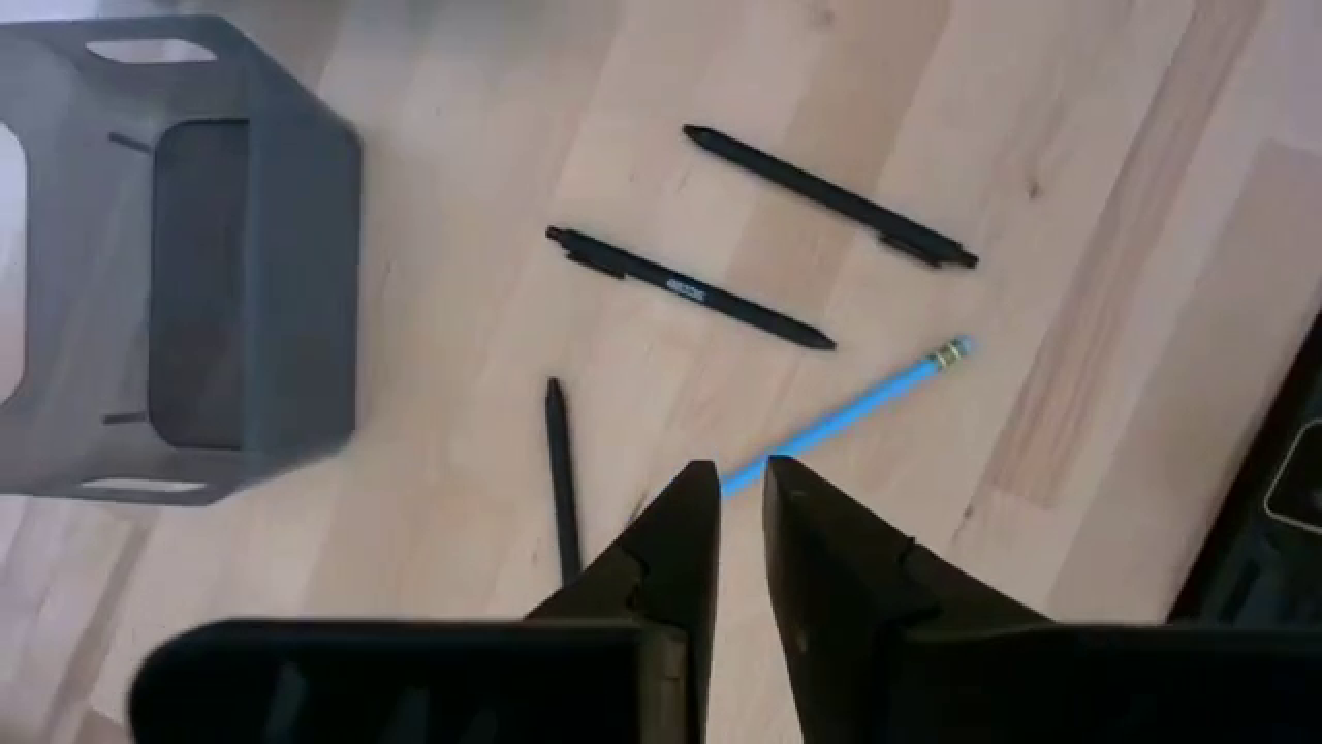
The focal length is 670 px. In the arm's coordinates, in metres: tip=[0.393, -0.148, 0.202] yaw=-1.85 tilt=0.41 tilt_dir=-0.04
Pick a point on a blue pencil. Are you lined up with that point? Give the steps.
Blue pencil: at (893, 389)
Where the gripper would land: (735, 441)
Gap right in the image ≈ 0.070 m
Gap up in the image ≈ 0.023 m
Image right, in the arm's axes = (cos(yaw), sin(yaw)) = (cos(-1.85), sin(-1.85)) = (-0.276, -0.961)
Image up, in the arm's axes = (-sin(yaw), cos(yaw)) = (0.961, -0.276)
Move = gap right × image right + gap up × image up = 0.070 × (-0.276, -0.961) + 0.023 × (0.961, -0.276) = (0.003, -0.074) m
Target = tip + move = (0.393, -0.148) + (0.003, -0.074) = (0.396, -0.222) m
Distance to move = √(0.003² + (-0.074)²) = 0.074 m
Lined up (within 0.02 m)? 0.074 ≥ 0.02, so no
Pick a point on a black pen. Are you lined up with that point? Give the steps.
Black pen: at (589, 251)
Where the gripper would land: (735, 441)
Gap right in the image ≈ -0.069 m
Gap up in the image ≈ 0.091 m
Image right, in the arm's axes = (cos(yaw), sin(yaw)) = (cos(-1.85), sin(-1.85)) = (-0.276, -0.961)
Image up, in the arm's axes = (-sin(yaw), cos(yaw)) = (0.961, -0.276)
Move = gap right × image right + gap up × image up = -0.069 × (-0.276, -0.961) + 0.091 × (0.961, -0.276) = (0.106, 0.041) m
Target = tip + move = (0.393, -0.148) + (0.106, 0.041) = (0.499, -0.107) m
Distance to move = √(0.106² + 0.041²) = 0.114 m
Lined up (within 0.02 m)? 0.114 ≥ 0.02, so no
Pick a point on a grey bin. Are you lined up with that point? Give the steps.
Grey bin: at (180, 395)
Where the gripper would land: (735, 441)
Gap right in the image ≈ -0.299 m
Gap up in the image ≈ 0.023 m
Image right, in the arm's axes = (cos(yaw), sin(yaw)) = (cos(-1.85), sin(-1.85)) = (-0.276, -0.961)
Image up, in the arm's axes = (-sin(yaw), cos(yaw)) = (0.961, -0.276)
Move = gap right × image right + gap up × image up = -0.299 × (-0.276, -0.961) + 0.023 × (0.961, -0.276) = (0.105, 0.281) m
Target = tip + move = (0.393, -0.148) + (0.105, 0.281) = (0.498, 0.133) m
Distance to move = √(0.105² + 0.281²) = 0.300 m
Lined up (within 0.02 m)? 0.300 ≥ 0.02, so no
